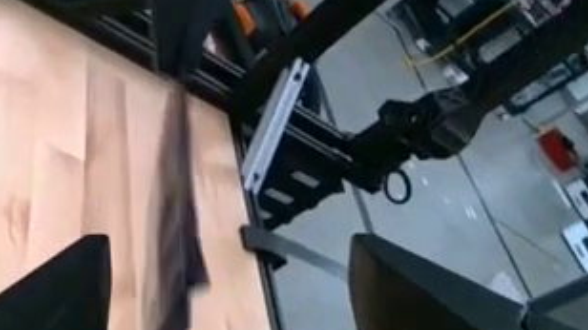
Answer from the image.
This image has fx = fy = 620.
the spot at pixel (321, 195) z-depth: 0.86m
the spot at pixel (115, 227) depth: 0.47m
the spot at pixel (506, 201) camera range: 4.58m
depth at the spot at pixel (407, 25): 5.09m
